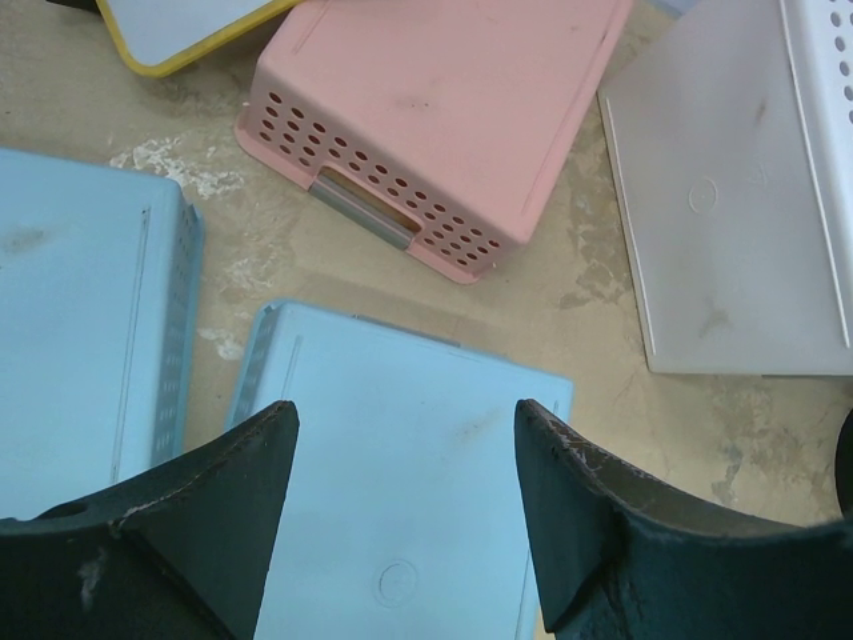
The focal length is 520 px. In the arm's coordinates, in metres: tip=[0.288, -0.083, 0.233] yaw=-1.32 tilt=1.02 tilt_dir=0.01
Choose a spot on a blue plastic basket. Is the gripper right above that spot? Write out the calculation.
Blue plastic basket: at (401, 543)
Spot straight below the gripper: (318, 406)
Error right in the image ≈ 0.048 m
Error up in the image ≈ -0.074 m
Image right, in the arm's axes = (cos(yaw), sin(yaw)) = (cos(-1.32), sin(-1.32)) = (0.248, -0.969)
Image up, in the arm's axes = (-sin(yaw), cos(yaw)) = (0.969, 0.248)
Move = error right × image right + error up × image up = 0.048 × (0.248, -0.969) + (-0.074) × (0.969, 0.248) = (-0.060, -0.065) m
New position = tip + move = (0.288, -0.083) + (-0.060, -0.065) = (0.228, -0.148) m
Length of the move = √((-0.060)² + (-0.065)²) = 0.088 m
Lined up (within 0.02 m)? 0.088 ≥ 0.02, so no
